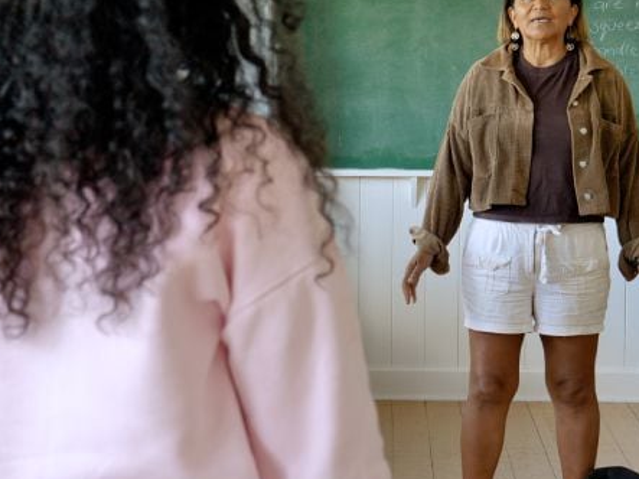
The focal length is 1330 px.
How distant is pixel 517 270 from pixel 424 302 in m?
1.83

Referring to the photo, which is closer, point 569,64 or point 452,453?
point 569,64

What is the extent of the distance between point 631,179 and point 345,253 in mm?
2100

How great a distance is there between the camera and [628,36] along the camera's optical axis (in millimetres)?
4662

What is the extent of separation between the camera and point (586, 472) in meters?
3.19

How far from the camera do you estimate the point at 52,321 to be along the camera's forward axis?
39.2 inches

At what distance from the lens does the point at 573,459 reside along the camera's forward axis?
126 inches

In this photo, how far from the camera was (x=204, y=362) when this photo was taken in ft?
3.27

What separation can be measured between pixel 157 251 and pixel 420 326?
396 cm

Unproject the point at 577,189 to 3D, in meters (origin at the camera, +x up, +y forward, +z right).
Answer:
(0.11, 3.03, 0.58)

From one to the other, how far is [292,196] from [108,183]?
14cm

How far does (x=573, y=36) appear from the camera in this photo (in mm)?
3152

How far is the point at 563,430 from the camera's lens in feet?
10.5

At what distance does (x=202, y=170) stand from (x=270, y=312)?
12 cm

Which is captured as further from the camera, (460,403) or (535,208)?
(460,403)

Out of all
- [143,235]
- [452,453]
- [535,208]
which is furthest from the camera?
[452,453]

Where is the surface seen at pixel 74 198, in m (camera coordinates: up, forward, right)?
(0.03, 0.99, -0.18)

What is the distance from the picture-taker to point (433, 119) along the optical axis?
4.75 metres

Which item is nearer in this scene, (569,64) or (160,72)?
(160,72)

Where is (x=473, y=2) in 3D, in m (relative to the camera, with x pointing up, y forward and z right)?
(0.84, 4.69, 0.54)

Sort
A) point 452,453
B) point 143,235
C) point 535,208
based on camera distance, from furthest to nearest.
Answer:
point 452,453 → point 535,208 → point 143,235

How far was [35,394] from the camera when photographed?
100 centimetres

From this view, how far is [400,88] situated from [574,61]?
5.47 feet
